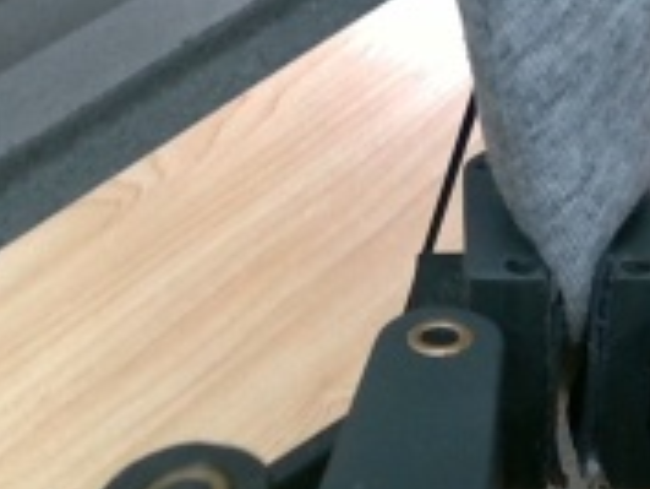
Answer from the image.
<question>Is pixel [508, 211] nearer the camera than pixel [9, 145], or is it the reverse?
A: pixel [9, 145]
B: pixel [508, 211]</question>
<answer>B</answer>
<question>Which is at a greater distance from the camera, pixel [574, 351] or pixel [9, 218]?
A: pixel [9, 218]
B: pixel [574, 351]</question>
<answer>A</answer>
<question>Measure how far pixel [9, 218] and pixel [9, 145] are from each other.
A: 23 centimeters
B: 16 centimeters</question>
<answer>B</answer>
